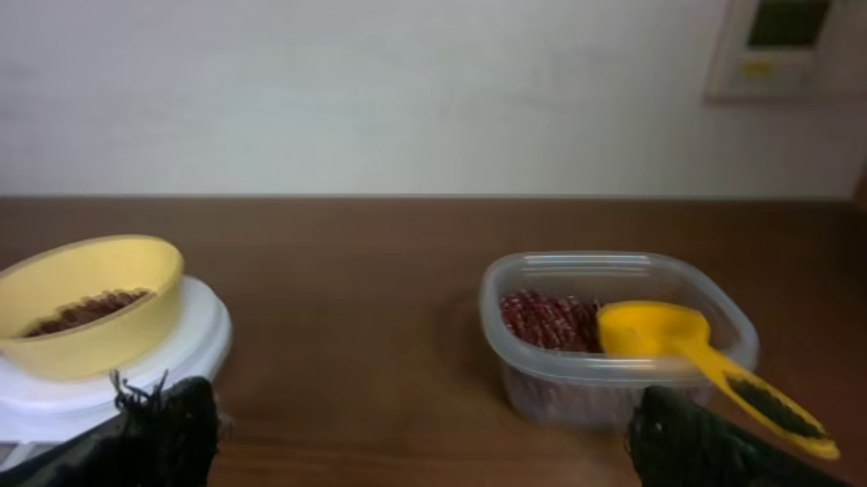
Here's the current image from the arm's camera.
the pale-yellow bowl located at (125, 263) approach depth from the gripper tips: 23.4 cm.
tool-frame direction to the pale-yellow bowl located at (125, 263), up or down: Down.
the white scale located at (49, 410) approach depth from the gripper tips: 12.6 cm.
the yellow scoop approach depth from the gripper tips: 14.7 cm.
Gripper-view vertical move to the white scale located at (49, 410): Down.
